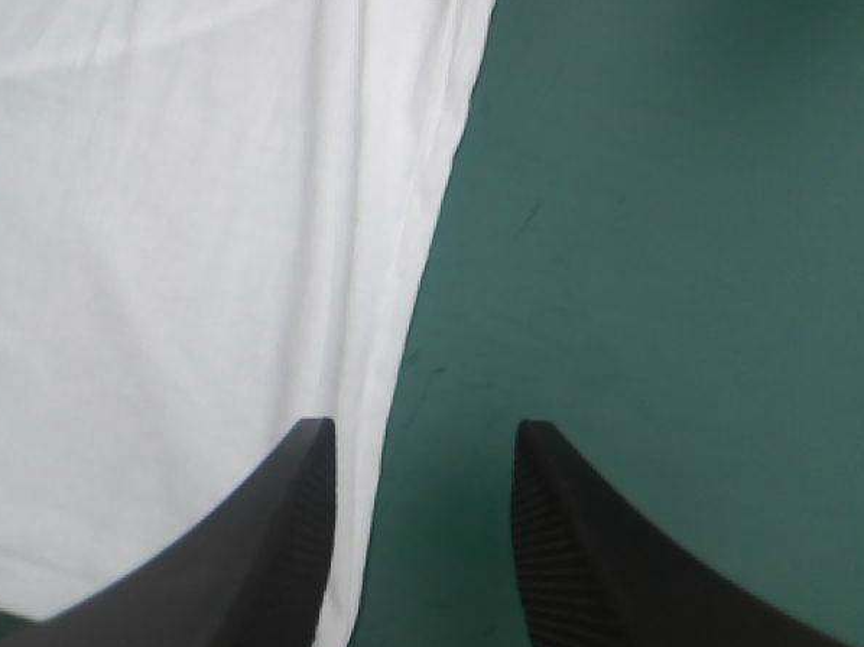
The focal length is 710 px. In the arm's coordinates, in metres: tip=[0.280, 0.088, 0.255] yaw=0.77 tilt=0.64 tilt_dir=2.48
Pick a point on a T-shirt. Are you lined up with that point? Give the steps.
T-shirt: at (172, 230)
Going straight down, the gripper lands at: (459, 476)
Error right in the picture ≈ -0.127 m
Error up in the picture ≈ 0.103 m
Picture right, in the arm's axes = (cos(yaw), sin(yaw)) = (cos(0.77), sin(0.77)) = (0.718, 0.696)
Picture up, in the arm's axes = (-sin(yaw), cos(yaw)) = (-0.696, 0.718)
Move = error right × picture right + error up × picture up = -0.127 × (0.718, 0.696) + 0.103 × (-0.696, 0.718) = (-0.163, -0.014) m
Goal = tip + move = (0.280, 0.088) + (-0.163, -0.014) = (0.117, 0.074) m
Distance to move = √((-0.163)² + (-0.014)²) = 0.164 m
Lined up (within 0.02 m)? 0.164 ≥ 0.02, so no
